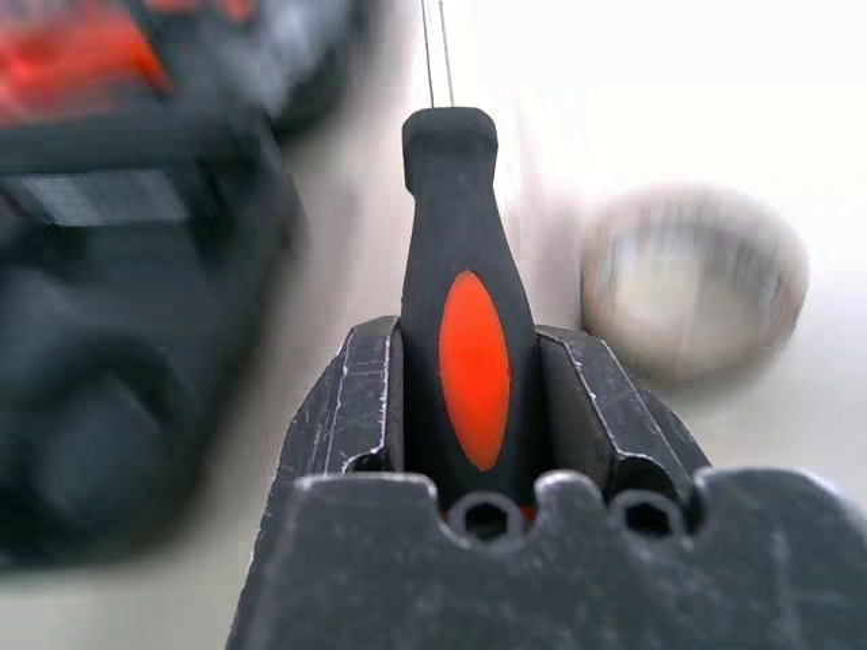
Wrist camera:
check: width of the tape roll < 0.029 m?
nope
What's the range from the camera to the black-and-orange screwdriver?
about 0.082 m
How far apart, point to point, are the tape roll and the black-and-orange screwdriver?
about 0.080 m
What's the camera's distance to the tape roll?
about 0.134 m
